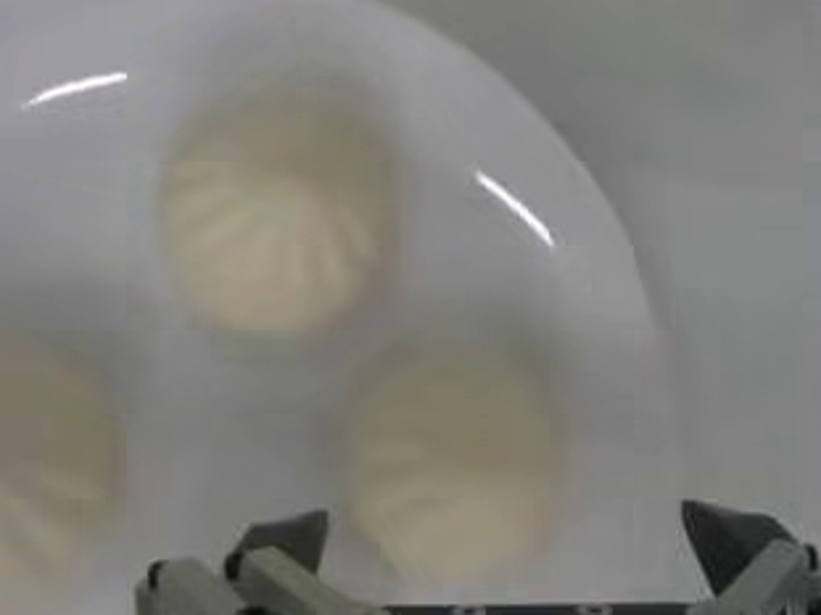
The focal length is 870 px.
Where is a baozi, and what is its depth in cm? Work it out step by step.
Location: (455, 457)
Opposite edges: (454, 352), (454, 582)
Size in the image = 582 − 352 = 230 px
Actual size ≈ 8.6 cm
Depth = focal length × actual size / size in the image = 870 × 8.6 / 230 = 32.5 cm
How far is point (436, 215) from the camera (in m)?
0.337
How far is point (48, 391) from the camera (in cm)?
28.4
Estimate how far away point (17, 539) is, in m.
0.276
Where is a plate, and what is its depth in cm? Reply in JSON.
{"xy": [17, 114], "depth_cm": 28.1}
